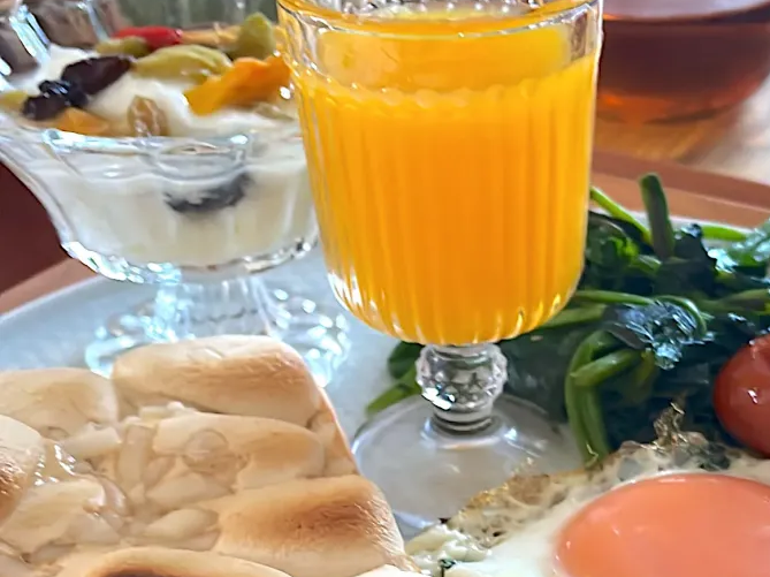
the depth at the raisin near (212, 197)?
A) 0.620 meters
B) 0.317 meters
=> B
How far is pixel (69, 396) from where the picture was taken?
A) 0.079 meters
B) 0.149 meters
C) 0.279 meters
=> C
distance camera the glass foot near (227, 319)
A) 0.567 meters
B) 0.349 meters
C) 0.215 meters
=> B
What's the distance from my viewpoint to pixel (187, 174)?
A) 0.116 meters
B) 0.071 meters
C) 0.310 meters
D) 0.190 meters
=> C
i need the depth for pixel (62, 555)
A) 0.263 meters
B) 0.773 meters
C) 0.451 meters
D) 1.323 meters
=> A
